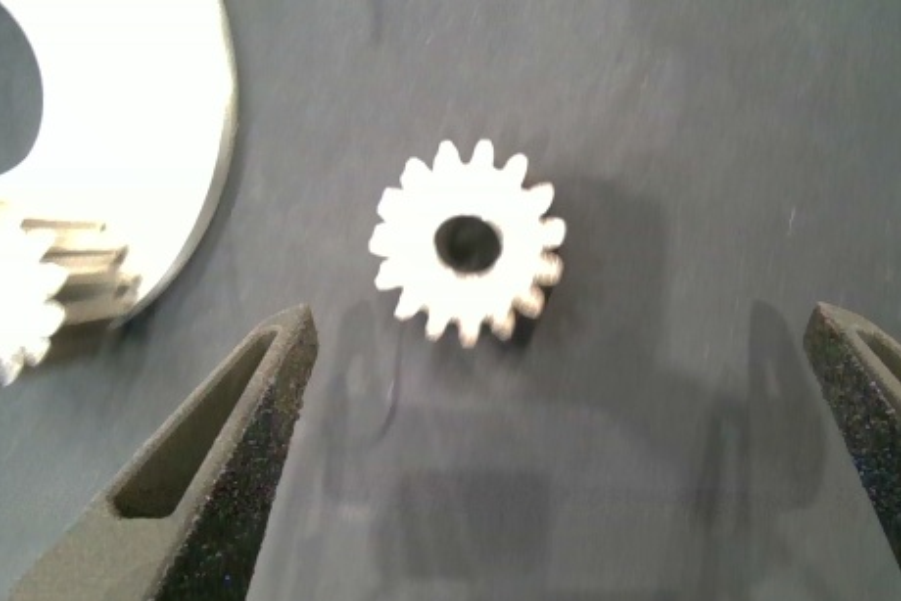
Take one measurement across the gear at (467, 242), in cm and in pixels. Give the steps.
Physical size ≈ 3.9 cm
Edge pixels: (427, 315), (516, 155)
Apparent size = √((516 - 427)² + (315 - 155)²) = 183 px
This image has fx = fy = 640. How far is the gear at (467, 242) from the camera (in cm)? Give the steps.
Distance = focal length × physical size / apparent size = 640 × 3.9 / 183 = 13.6 cm
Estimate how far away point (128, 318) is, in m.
0.167
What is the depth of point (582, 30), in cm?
15.0
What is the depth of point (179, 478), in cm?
8.8
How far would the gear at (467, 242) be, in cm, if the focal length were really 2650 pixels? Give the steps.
Distance = focal length × physical size / apparent size = 2650 × 3.9 / 183 = 56.5 cm
